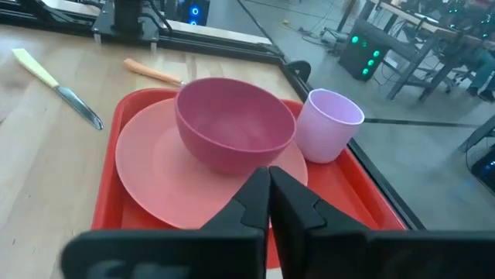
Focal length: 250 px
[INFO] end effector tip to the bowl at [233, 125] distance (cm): 27.8
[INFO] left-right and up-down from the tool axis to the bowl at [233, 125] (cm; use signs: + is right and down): (-3.3, 6.0)
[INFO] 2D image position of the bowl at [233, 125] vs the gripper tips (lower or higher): higher
